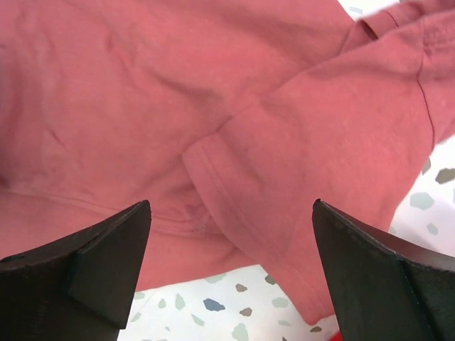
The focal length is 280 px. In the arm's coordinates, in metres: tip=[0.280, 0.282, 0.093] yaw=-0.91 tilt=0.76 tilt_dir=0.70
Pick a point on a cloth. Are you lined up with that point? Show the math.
Cloth: pixel (114, 85)
Spot straight below the gripper: (235, 185)
Error right in the image ≈ -0.094 m
Error up in the image ≈ 0.079 m
Image right, in the arm's axes = (cos(yaw), sin(yaw)) = (cos(-0.91), sin(-0.91)) = (0.614, -0.790)
Image up, in the arm's axes = (-sin(yaw), cos(yaw)) = (0.790, 0.614)
Move = error right * image right + error up * image up = -0.094 * (0.614, -0.790) + 0.079 * (0.790, 0.614) = (0.005, 0.123) m
Goal = tip + move = (0.280, 0.282) + (0.005, 0.123) = (0.285, 0.405) m
Length of the move = sqrt(0.005^2 + 0.123^2) = 0.123 m
Lined up (within 0.02 m)? 0.123 >= 0.02, so no
